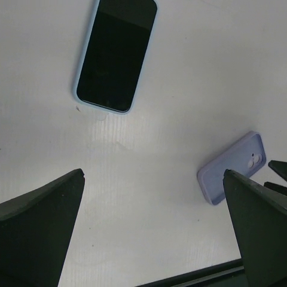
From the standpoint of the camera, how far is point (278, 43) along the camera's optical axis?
407 mm

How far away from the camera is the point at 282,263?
0.254 ft

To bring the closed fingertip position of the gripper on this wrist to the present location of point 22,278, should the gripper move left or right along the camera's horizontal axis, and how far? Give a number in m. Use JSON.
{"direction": "left", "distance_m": 0.049}

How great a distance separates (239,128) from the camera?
402 mm

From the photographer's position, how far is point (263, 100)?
1.363 ft

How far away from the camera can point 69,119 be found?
282 mm

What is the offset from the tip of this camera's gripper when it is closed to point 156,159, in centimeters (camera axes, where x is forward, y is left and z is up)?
(19.4, -1.3, -0.4)

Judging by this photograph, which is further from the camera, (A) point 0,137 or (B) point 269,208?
(A) point 0,137

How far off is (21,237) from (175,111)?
28.5 cm

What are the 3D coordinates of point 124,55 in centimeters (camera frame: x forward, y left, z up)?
(28.7, 2.3, 10.6)

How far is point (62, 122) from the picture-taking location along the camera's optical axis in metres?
0.280

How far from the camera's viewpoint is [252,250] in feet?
0.338

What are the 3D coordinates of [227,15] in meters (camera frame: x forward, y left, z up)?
(0.350, -0.128, 0.194)

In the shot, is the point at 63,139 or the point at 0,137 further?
the point at 63,139

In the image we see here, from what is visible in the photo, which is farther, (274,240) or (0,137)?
(0,137)

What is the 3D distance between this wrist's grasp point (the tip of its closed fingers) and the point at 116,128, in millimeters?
170

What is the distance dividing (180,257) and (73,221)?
12.83 inches

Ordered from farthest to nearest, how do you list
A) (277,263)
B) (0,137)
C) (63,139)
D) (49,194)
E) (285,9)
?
(285,9) > (63,139) > (0,137) > (49,194) > (277,263)

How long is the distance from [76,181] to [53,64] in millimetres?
179

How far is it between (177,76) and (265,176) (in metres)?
0.285

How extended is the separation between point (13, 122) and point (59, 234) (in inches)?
7.40

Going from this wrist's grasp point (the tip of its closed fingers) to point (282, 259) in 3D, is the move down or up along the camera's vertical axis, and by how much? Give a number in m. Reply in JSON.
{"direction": "down", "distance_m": 0.021}

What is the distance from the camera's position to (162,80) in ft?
1.063

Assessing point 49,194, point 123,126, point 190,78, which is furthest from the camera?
point 190,78

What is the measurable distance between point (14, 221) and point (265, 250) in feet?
0.308

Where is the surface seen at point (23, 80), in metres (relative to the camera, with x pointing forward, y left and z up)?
(0.256, 0.127, 0.067)

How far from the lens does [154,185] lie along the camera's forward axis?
35.0 centimetres
